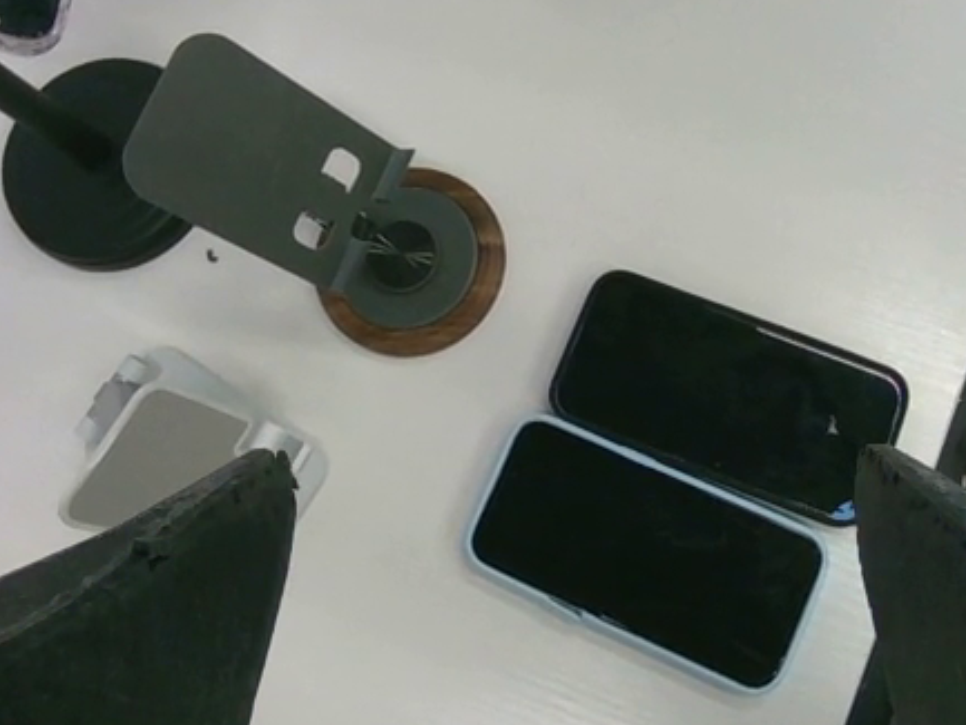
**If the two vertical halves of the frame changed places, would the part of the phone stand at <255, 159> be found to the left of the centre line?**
No

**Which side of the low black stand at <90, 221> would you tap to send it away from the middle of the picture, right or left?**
Right

